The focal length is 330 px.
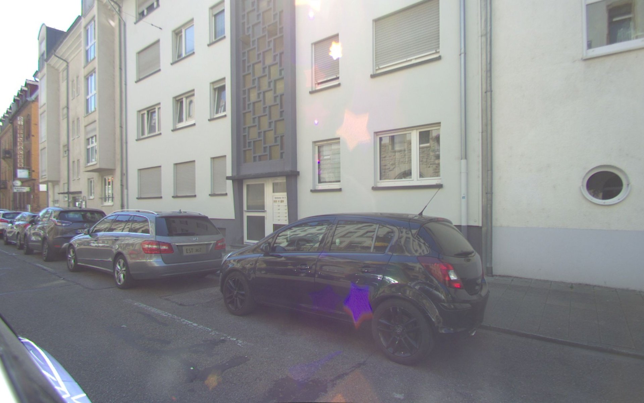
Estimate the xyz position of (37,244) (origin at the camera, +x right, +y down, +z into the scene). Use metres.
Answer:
(-8.50, 1.31, 10.18)

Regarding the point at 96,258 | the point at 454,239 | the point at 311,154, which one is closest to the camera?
the point at 454,239

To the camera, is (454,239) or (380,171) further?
(380,171)

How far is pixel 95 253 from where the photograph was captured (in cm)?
710

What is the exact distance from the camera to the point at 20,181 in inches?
1461

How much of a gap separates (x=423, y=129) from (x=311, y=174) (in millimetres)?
3360

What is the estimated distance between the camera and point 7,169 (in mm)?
43976

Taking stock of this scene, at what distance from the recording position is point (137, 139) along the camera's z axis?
16491 millimetres

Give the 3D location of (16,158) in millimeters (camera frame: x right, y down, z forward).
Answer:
(-35058, -4701, 38999)

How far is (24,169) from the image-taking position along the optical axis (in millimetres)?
36575

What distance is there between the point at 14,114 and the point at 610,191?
55500 mm

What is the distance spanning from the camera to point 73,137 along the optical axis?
23.6m

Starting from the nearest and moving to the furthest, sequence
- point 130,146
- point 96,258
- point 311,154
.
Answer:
point 96,258 → point 311,154 → point 130,146

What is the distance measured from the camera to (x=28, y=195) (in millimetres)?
35163

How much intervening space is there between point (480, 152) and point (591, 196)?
1.99 metres

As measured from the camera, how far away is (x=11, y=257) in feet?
35.2

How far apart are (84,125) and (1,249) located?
27.7 ft

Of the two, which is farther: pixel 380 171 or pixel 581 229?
pixel 380 171

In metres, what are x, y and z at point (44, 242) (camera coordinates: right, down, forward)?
(-8.04, 1.20, 9.88)

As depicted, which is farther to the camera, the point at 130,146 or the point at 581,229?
the point at 130,146

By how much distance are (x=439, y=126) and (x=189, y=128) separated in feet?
32.8

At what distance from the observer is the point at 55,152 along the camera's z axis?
25.7 m

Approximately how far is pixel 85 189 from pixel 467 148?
23.4 m
